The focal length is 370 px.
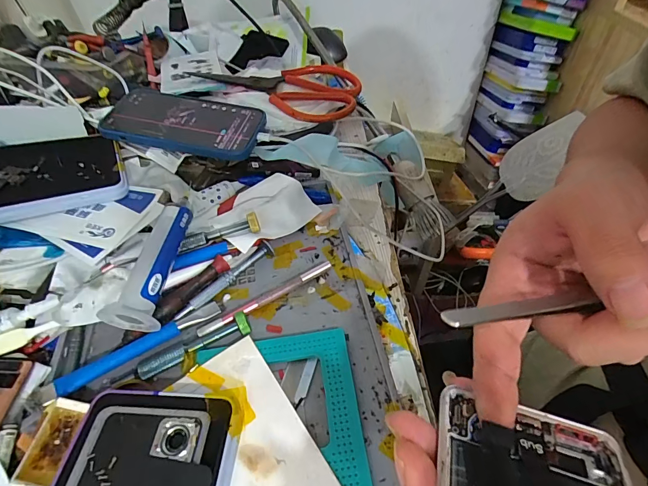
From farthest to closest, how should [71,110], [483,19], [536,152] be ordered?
1. [483,19]
2. [536,152]
3. [71,110]

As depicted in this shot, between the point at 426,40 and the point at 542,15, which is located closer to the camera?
the point at 542,15

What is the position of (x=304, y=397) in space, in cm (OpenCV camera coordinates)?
(-1.3, 10.4, 24.8)

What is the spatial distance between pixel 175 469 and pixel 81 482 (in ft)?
0.177

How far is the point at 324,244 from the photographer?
33.7 cm

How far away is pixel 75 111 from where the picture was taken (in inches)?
15.22

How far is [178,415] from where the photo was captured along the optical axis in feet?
0.756

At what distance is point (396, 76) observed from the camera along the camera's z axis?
93.2 centimetres

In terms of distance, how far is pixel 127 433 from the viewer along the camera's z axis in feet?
0.743

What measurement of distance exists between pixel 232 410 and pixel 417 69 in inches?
37.31

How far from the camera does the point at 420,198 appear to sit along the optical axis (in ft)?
1.440

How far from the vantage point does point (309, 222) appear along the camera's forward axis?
35.0 cm

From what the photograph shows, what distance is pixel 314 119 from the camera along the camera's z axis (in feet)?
1.403

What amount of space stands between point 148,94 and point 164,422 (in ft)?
1.165

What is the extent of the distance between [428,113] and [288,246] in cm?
85.2

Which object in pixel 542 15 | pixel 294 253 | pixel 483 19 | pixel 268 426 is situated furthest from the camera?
pixel 483 19

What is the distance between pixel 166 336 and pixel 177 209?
10.4 cm

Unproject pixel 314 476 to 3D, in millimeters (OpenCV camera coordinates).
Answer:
(-5, 134, 212)

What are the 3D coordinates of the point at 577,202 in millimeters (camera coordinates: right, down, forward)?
(120, -19, 174)

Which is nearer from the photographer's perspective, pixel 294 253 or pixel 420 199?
pixel 294 253

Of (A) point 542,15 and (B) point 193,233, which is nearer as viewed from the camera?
(B) point 193,233

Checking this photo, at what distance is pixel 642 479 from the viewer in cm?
25.2

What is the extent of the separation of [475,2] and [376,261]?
868 millimetres
